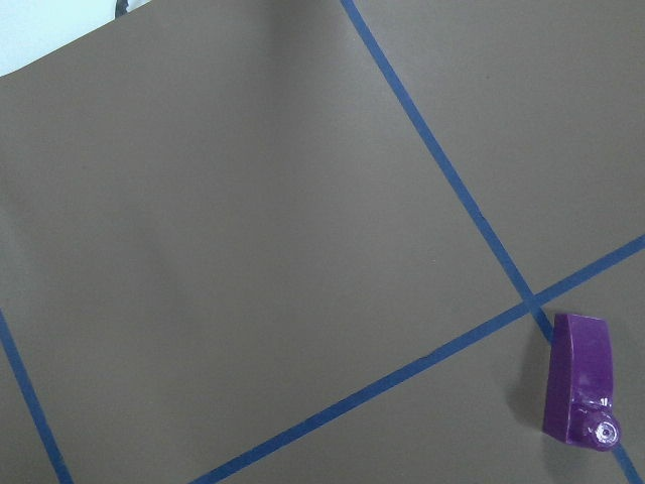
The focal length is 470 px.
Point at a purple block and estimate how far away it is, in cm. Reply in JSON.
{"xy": [578, 417], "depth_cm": 33.7}
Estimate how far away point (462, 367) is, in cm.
38.0
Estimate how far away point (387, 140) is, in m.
0.412
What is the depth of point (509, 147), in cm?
40.7
